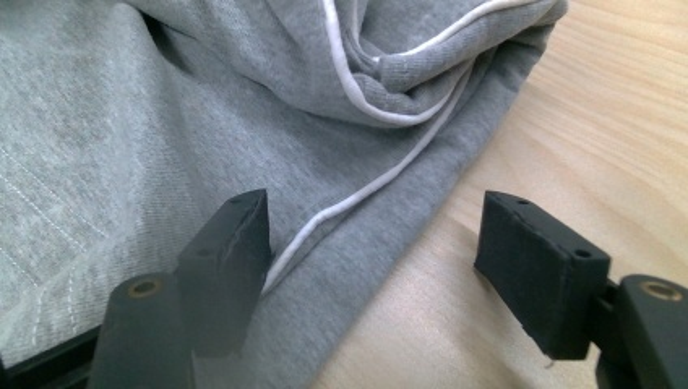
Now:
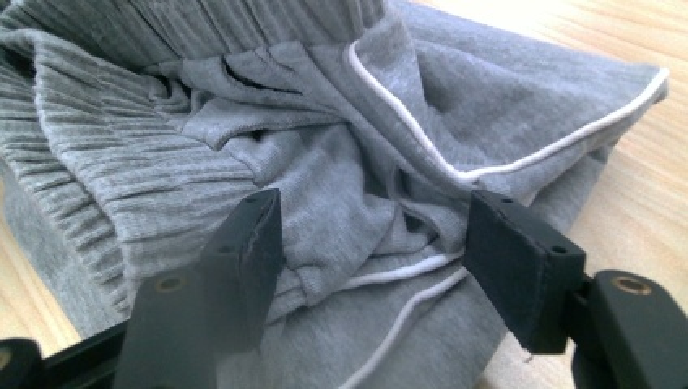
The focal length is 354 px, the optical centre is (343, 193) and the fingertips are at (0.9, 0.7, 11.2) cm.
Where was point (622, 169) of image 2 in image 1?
[533, 100]
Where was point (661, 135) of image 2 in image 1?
[568, 71]
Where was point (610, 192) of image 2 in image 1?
[522, 121]
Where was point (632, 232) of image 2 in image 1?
[540, 156]
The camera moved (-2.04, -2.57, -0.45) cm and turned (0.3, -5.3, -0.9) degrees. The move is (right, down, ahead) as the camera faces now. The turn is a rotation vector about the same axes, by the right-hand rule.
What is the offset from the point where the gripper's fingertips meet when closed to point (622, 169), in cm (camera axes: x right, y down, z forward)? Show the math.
Match in image 1: (533, 100)
Lens distortion: small
With the camera's turn undone = (533, 100) rotated by (-0.3, 5.3, 0.9) degrees = (579, 100)
Disparity in y = 100 - 169 = -69 px
Pixels from centre = 100 - 193 = -93 px
Depth = (focal length * move down - pixels from centre * move ahead) / disparity = (354 * (-2.57) - (-93) * (-0.45)) / (-69) = (-909.78 - 41.85) / (-69) = -951.63 / (-69) = 13.8 cm
Right of the camera = (x - centre x) * depth / focal length = (622 - 343) * 13.8 / 354 = 10.9 cm
Down from the camera = (y - centre y) * depth / focal length = (169 - 193) * 13.8 / 354 = -0.9 cm
From the fingertips = (right, down, depth) - fingertips = (10.9, -0.9, 13.8) - (0.9, 0.7, 11.2) = (10.0, -1.6, 2.6) cm
If I closed now, would that point be between the fingertips? no
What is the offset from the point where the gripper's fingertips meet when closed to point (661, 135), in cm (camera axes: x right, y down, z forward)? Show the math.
Match in image 1: (568, 71)
Lens distortion: small
With the camera's turn undone = (568, 71) rotated by (-0.3, 5.3, 0.9) degrees = (619, 69)
Disparity in y = 69 - 135 = -66 px
Pixels from centre = 69 - 193 = -124 px
Depth = (focal length * move down - pixels from centre * move ahead) / disparity = (354 * (-2.57) - (-124) * (-0.45)) / (-66) = (-909.78 - 55.8) / (-66) = -965.58 / (-66) = 14.6 cm
Right of the camera ≈ 13.3 cm
Down from the camera ≈ -2.4 cm
From the fingertips = (right, down, depth) - fingertips = (13.3, -2.4, 14.6) - (0.9, 0.7, 11.2) = (12.4, -3.1, 3.4) cm
If I closed now, would that point be between the fingertips? no
